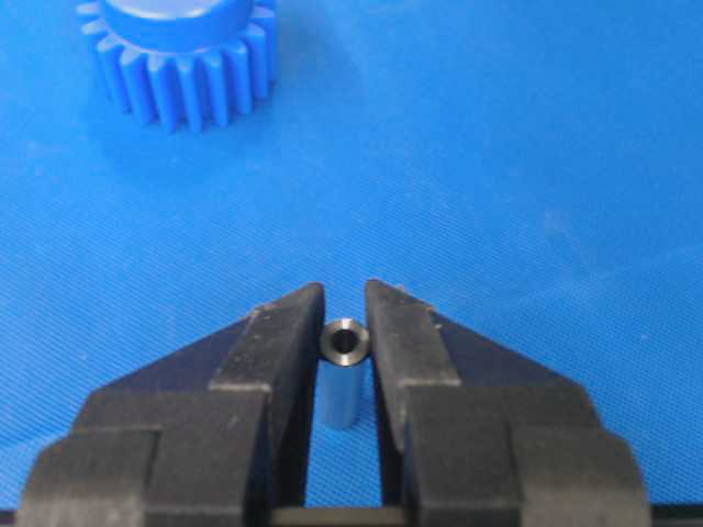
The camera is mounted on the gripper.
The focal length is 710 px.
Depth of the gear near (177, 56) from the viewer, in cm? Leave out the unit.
22.3

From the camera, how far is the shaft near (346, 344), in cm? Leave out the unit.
15.4

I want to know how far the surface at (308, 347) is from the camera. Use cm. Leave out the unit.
13.1

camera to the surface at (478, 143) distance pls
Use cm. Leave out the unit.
25.2

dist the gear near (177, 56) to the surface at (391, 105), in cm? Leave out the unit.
7.8

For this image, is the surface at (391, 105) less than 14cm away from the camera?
no

